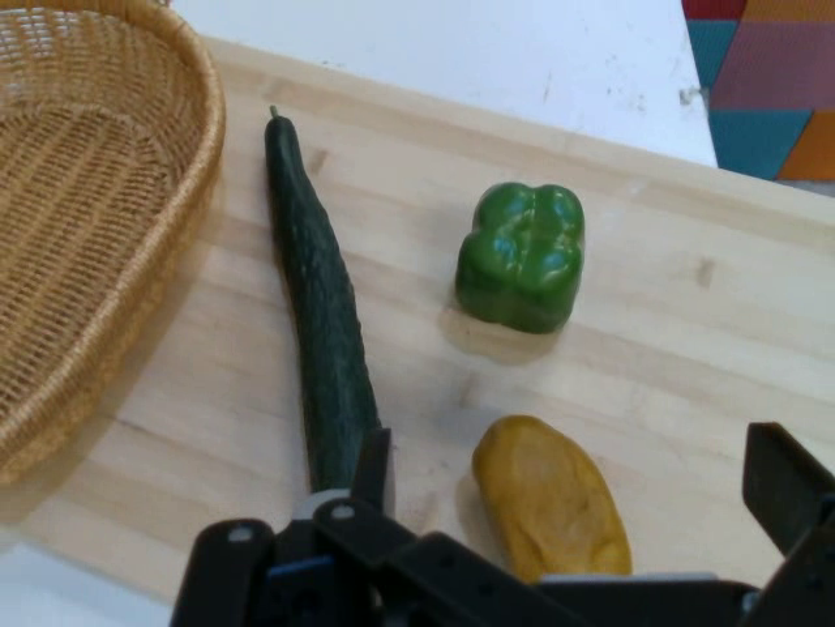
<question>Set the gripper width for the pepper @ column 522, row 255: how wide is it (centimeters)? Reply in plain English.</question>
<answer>A gripper closing on the pepper @ column 522, row 255 needs an opening of about 5.9 centimeters.</answer>
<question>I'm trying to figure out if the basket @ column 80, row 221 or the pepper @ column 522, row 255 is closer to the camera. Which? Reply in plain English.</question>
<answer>Weighing the basket @ column 80, row 221 against the pepper @ column 522, row 255 for camera distance, the nearer is the pepper.</answer>
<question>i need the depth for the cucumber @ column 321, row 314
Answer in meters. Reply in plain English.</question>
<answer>The distance from the camera to the cucumber @ column 321, row 314 is 0.410 meters.</answer>
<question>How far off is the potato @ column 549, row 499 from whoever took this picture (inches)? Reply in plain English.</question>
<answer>The camera sees the potato @ column 549, row 499 at a depth of 13.6 inches.</answer>
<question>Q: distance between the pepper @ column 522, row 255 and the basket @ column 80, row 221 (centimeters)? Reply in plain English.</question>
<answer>Taking depth into account, the pepper @ column 522, row 255 and the basket @ column 80, row 221 are 27.4 centimeters apart.</answer>
